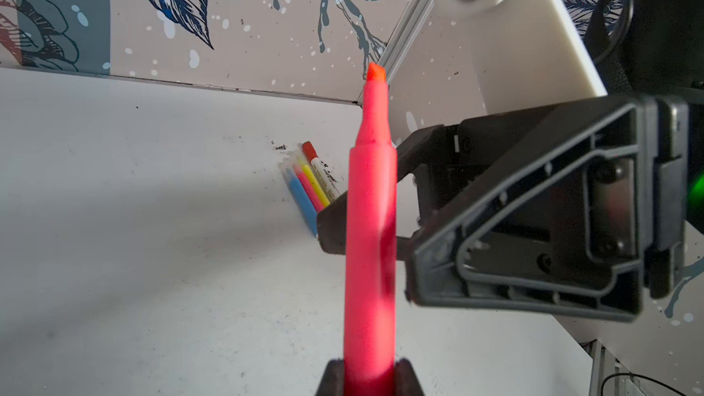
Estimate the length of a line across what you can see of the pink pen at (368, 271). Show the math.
Actual size: about 1.4 cm
Edge pixels: (345, 271), (395, 272)
Apparent size = sqrt((395 - 345)^2 + (272 - 271)^2) = 50 px
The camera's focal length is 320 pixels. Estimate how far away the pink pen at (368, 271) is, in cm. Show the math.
Distance = focal length * actual size / apparent size = 320 * 1.4 / 50 = 9.0 cm
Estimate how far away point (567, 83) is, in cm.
11.8
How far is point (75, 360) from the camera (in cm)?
22.1
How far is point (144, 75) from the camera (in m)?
0.492
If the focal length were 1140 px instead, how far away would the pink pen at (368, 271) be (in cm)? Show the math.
Distance = focal length * actual size / apparent size = 1140 * 1.4 / 50 = 31.9 cm
